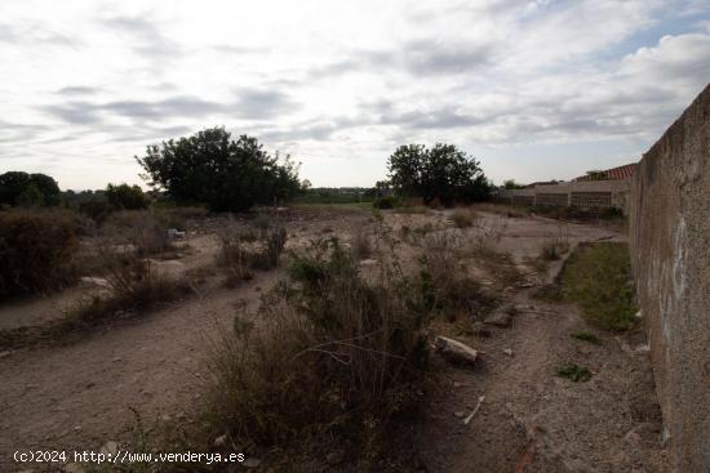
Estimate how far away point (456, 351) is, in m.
3.043
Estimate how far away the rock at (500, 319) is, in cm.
386.8
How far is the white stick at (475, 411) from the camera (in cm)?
239.9
